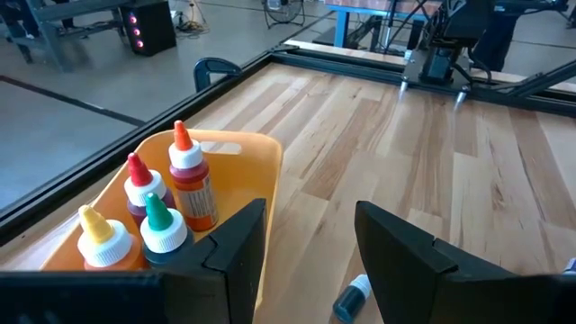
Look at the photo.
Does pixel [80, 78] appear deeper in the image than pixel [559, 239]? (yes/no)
Yes.
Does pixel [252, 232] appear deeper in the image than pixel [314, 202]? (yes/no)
No.
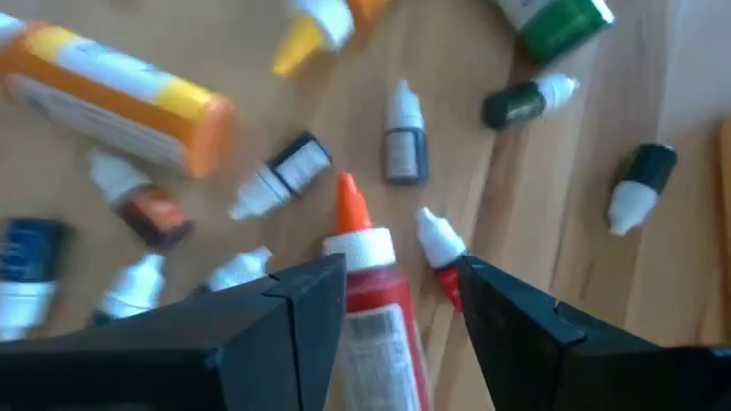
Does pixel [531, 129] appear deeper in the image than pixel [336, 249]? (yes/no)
Yes.
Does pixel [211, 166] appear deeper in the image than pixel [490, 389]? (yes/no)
Yes.
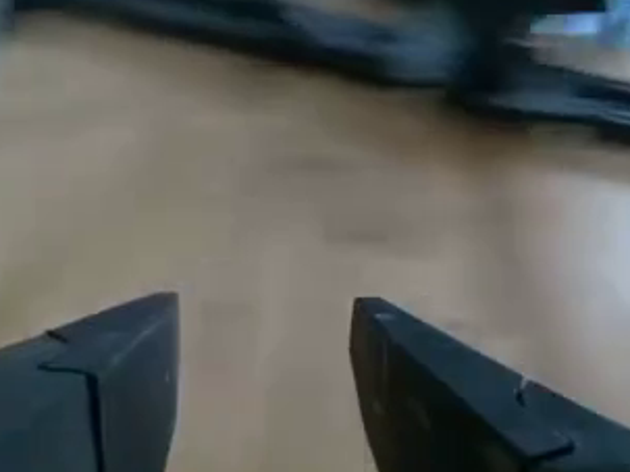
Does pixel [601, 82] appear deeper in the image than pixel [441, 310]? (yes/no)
Yes.
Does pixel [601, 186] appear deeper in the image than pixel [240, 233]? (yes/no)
Yes.
